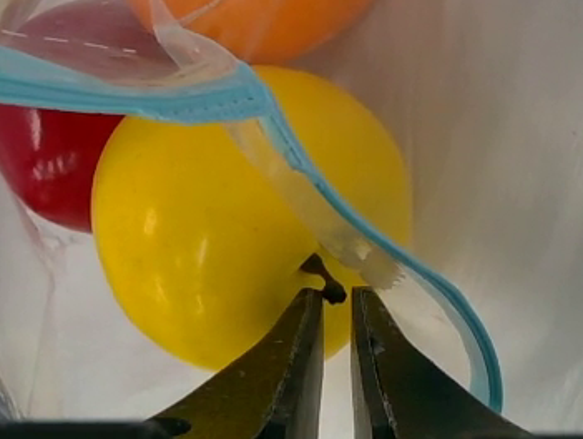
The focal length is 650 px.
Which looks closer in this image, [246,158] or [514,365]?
[246,158]

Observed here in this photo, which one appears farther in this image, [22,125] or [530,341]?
[22,125]

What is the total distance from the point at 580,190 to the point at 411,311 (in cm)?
6.1

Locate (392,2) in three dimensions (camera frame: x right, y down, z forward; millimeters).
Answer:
(30, -64, 189)

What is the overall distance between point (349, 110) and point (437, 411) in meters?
0.09

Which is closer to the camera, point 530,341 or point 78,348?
point 530,341

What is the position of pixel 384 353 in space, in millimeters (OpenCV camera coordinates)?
(15, 21, 102)

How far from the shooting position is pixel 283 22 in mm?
167

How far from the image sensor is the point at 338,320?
0.518 feet

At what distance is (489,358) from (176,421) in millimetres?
123

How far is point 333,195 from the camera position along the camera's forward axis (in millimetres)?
145

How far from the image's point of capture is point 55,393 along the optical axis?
357 mm

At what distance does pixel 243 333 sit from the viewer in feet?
0.50

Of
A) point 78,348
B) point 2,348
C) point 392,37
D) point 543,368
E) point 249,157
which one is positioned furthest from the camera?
point 2,348

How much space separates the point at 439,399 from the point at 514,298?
0.322ft

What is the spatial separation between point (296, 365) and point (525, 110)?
0.10 m

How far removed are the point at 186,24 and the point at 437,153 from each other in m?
0.08

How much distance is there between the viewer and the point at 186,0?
0.17m

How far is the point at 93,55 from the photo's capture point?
194 millimetres

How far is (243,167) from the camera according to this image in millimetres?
147

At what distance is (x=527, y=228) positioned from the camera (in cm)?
16.8

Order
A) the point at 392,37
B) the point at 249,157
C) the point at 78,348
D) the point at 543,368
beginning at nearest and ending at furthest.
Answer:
the point at 249,157, the point at 543,368, the point at 392,37, the point at 78,348

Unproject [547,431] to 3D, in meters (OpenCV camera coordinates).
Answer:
(0.071, 0.059, 0.176)
